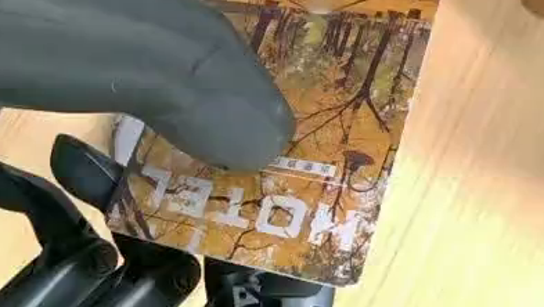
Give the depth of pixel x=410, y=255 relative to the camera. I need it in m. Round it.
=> about 0.34 metres
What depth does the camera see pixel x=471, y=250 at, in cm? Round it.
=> about 36 centimetres
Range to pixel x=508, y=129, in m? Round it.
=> about 0.38 metres
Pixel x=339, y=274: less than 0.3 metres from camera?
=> yes
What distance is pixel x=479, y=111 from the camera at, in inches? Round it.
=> about 14 inches
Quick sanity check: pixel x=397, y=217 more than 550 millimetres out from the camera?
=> no
